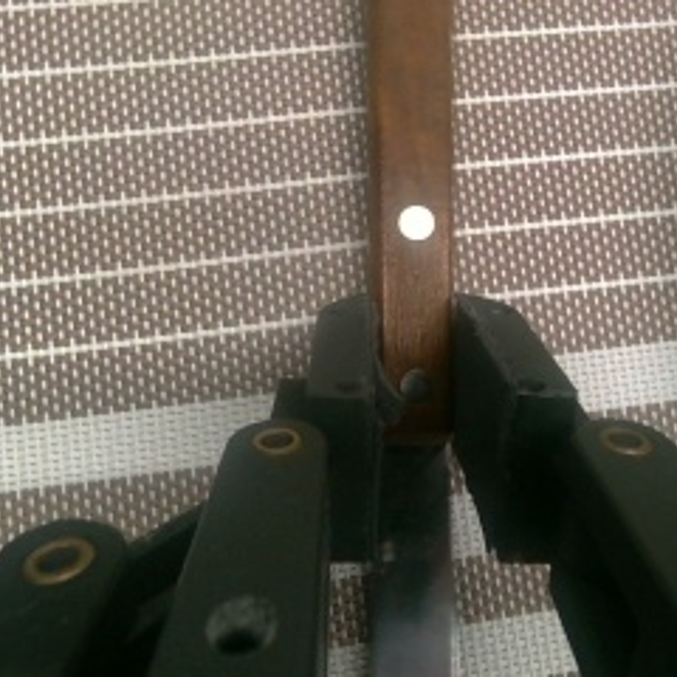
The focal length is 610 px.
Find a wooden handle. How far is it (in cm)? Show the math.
Position in the image: (396, 294)
Endpoints: (370, 221), (449, 221)
Span in pixels = 449 - 370 = 79 px
Physical span ~ 1.2 cm
Distance = focal length * physical span / span in pixels = 610 * 1.2 / 79 = 9.3 cm
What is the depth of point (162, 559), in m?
0.066
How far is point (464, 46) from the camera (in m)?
0.118
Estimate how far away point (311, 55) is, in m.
0.115
